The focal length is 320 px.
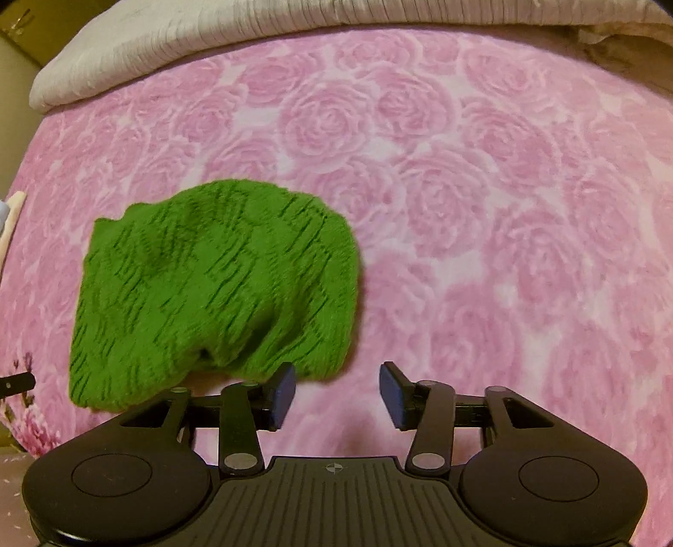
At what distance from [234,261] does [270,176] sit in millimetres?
155

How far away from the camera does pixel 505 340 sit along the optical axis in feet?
0.873

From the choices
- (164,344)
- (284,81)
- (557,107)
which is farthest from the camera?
(284,81)

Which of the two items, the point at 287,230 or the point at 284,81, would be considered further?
the point at 284,81

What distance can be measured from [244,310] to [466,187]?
258 millimetres

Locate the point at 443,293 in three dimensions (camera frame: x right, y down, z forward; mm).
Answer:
(102, 18, 293)

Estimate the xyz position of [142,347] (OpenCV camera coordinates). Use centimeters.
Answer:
(-18.5, 6.8, 25.7)

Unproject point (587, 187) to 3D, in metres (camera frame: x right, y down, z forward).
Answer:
(0.302, -0.109, 0.287)

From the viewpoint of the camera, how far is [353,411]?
275 millimetres

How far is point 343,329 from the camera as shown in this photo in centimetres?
26.7

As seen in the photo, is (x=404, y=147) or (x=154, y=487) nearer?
(x=154, y=487)

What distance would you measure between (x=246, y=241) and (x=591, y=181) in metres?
0.401

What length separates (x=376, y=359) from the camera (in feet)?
0.941

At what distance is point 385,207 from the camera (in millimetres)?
330

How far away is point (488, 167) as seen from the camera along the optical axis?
1.046 ft

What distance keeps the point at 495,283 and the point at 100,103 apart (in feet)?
2.960

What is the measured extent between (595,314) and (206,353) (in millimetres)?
381

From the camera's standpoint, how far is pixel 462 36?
37.9cm

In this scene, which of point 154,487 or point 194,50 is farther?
point 194,50

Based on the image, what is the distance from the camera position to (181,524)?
1.38 inches

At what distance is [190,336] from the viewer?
0.231 metres

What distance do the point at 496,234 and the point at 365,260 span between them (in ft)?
0.458

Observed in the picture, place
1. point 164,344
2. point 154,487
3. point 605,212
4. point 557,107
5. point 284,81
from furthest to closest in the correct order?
point 284,81
point 557,107
point 605,212
point 164,344
point 154,487
